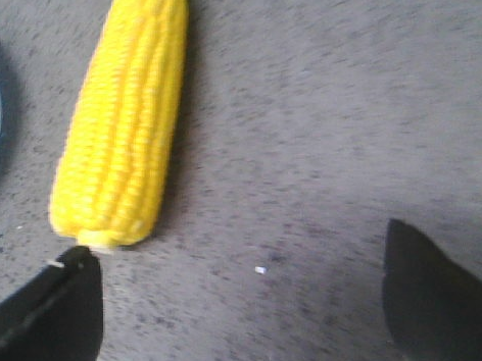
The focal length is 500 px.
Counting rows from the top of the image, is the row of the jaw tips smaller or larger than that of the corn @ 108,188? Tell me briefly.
The row number is larger for the jaw tips.
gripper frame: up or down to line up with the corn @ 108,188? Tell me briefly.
You'd move down.
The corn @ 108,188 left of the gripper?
yes
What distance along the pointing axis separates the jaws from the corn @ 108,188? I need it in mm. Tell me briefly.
Something like 105 millimeters.
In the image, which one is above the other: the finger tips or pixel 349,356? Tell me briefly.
In the image, the finger tips are above pixel 349,356.
